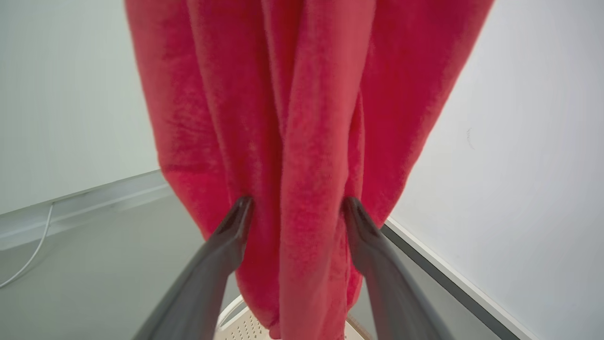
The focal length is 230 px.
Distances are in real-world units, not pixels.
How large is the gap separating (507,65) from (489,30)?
65 millimetres

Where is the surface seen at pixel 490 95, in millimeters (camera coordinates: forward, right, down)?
(390, 340, -167)

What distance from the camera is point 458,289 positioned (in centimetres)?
54.8

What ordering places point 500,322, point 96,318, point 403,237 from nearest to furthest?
point 96,318
point 500,322
point 403,237

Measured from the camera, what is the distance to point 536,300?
43.2 centimetres

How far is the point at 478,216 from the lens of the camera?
18.97 inches

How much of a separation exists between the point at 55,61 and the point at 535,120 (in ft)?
2.840

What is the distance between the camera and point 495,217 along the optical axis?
454 millimetres

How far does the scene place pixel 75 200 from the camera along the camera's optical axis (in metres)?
0.594

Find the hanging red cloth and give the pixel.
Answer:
[302,117]

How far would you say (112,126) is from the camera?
1.778ft

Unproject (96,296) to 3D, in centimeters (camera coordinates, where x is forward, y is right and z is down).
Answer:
(43.3, -39.9, 21.1)

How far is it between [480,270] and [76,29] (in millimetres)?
997

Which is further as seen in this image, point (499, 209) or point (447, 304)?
point (447, 304)

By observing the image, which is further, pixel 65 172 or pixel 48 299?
pixel 65 172

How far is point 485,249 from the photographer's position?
0.493 metres

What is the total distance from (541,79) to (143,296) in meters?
0.783

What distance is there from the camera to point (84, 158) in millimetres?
547
